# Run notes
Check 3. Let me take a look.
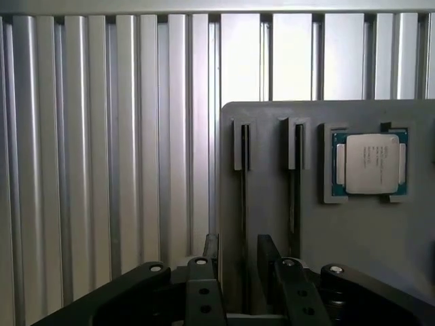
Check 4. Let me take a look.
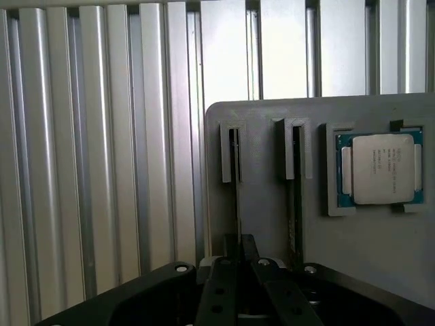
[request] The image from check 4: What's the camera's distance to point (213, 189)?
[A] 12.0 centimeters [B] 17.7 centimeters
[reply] [B]
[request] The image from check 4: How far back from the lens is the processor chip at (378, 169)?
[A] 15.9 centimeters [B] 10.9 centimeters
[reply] [A]
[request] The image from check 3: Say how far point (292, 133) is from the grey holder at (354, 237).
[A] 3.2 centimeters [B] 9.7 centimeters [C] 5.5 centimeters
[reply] [B]
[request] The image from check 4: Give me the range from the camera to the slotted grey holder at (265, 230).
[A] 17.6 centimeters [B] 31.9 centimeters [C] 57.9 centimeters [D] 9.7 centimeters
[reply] [A]
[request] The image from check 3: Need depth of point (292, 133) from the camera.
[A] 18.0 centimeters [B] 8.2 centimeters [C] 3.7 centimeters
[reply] [A]
